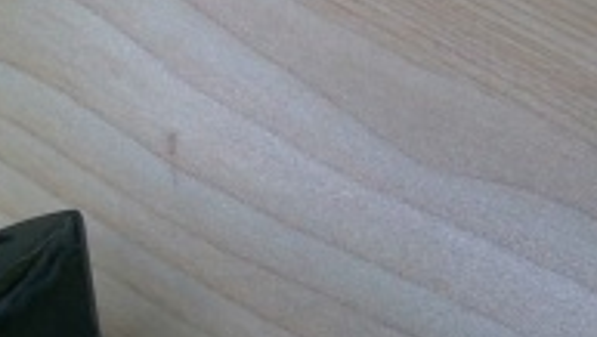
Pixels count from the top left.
1. Which is closest to the camera between pixel 233,310 and pixel 214,63?
It looks like pixel 233,310 is nearer.
2. Next, the distance between pixel 233,310 and pixel 422,69. Use millimeters.
approx 53 millimetres
3. If I'm looking through this camera, how far away is pixel 184,307 in millimeters?
Somewhere near 104 millimetres.
4. At what distance from the camera does pixel 363,193 appear in millimeters?
It's about 110 millimetres away.
